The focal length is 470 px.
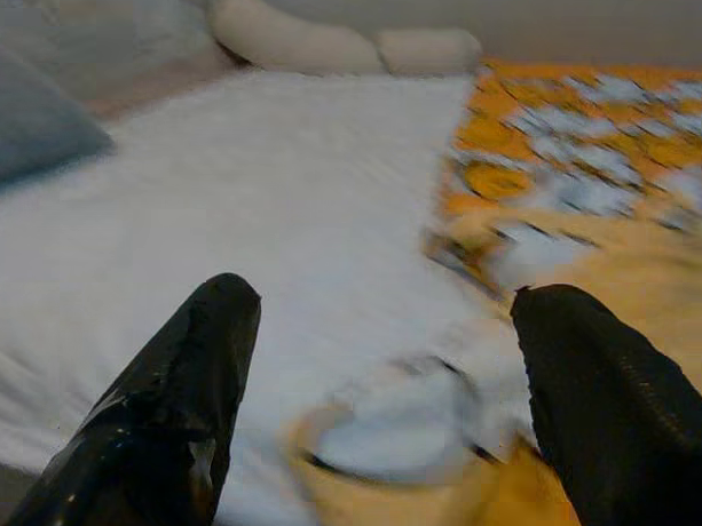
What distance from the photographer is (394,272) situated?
1.522ft

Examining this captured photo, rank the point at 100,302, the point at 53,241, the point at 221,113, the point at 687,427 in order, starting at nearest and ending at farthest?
the point at 687,427 < the point at 100,302 < the point at 53,241 < the point at 221,113

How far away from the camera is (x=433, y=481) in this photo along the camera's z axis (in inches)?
10.49

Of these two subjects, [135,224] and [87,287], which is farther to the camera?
[135,224]

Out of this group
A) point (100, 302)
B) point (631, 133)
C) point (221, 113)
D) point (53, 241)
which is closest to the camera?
point (100, 302)

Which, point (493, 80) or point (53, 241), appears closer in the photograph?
point (53, 241)

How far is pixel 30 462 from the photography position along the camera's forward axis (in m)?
0.364

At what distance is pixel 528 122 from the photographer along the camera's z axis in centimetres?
81.4

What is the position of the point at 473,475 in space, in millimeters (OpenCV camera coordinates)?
(69, 120, 266)

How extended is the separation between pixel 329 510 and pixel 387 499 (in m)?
0.034

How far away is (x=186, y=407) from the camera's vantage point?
62 millimetres

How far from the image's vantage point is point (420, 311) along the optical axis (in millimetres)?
412

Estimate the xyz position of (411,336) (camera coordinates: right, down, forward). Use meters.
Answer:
(0.049, 0.061, 0.386)

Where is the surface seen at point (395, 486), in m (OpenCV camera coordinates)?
(0.025, 0.128, 0.267)

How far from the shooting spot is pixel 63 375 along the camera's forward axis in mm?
402

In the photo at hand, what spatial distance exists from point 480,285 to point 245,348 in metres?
0.370

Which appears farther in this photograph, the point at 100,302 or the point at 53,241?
the point at 53,241

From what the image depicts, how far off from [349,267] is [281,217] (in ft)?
0.479

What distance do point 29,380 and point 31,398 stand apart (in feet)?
0.060

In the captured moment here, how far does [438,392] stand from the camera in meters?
0.297

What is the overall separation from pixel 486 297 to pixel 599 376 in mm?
356

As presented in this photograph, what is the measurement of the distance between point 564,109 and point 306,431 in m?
0.824

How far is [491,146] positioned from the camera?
0.723 meters
